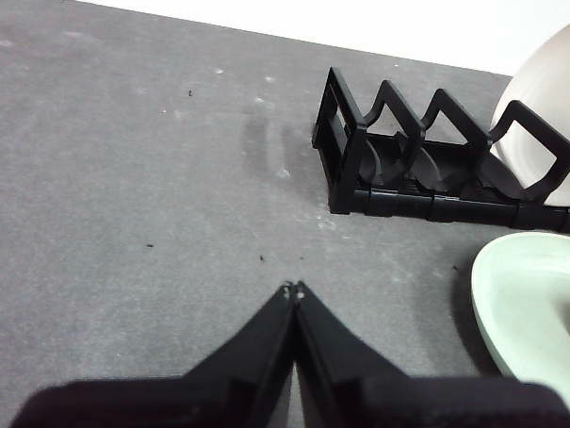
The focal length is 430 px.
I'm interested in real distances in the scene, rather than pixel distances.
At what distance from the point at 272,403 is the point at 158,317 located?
16.6 cm

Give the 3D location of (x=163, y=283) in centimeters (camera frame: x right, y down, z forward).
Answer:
(-7.4, 4.2, 26.2)

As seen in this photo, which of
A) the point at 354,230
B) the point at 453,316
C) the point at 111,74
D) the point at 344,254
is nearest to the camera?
the point at 453,316

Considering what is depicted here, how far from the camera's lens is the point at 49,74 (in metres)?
0.448

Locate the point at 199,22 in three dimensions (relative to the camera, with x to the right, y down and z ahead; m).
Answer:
(-0.138, -0.310, 0.694)

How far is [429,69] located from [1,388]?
2.357 feet

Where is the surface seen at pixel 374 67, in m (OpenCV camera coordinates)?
(0.142, -0.232, 0.674)

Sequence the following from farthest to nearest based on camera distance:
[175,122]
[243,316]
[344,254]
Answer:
[175,122]
[344,254]
[243,316]

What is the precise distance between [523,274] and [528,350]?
69 mm

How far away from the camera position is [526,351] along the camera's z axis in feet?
0.872

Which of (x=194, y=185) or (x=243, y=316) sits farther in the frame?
(x=194, y=185)

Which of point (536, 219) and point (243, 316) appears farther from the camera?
point (536, 219)

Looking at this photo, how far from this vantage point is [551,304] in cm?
30.2

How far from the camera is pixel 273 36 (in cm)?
70.5

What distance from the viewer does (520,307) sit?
0.295 metres

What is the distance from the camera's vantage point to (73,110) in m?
0.399

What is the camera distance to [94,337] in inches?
8.93

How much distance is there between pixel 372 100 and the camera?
56.4 cm

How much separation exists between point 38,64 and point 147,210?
27.1 cm

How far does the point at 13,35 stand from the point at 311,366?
585 mm

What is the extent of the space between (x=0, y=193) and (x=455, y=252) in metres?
0.334

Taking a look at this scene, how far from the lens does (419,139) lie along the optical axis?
0.324 m

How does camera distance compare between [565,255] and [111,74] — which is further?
[111,74]
